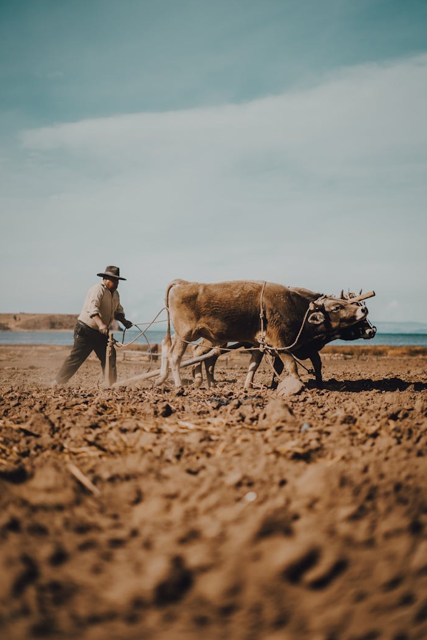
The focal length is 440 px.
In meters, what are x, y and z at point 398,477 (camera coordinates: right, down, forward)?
(1.19, 1.02, 2.85)

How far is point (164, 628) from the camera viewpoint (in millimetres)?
1707

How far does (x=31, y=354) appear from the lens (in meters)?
21.9

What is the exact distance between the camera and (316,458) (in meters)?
3.26

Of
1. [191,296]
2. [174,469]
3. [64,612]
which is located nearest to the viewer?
[64,612]

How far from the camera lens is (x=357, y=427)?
13.4ft

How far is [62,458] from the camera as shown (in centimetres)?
338

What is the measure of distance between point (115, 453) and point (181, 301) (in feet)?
13.3

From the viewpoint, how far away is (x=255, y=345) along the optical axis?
787 centimetres

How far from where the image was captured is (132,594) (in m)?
1.82

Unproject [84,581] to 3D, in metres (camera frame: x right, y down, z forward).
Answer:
(-0.56, 1.14, 1.92)

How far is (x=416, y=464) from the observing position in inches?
122

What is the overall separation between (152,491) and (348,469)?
4.25 feet

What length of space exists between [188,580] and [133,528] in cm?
50

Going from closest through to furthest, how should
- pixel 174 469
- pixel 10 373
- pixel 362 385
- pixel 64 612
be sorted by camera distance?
pixel 64 612
pixel 174 469
pixel 362 385
pixel 10 373

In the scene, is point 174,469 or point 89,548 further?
point 174,469

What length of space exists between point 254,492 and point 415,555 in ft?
2.94

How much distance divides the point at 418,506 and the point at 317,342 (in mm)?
5728

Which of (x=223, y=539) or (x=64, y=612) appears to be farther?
(x=223, y=539)

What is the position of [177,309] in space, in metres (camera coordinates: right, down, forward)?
(-0.59, -0.17, 7.31)

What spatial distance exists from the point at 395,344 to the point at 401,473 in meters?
52.1

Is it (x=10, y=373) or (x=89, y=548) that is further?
(x=10, y=373)

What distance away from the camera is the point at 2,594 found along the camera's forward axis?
1796 mm
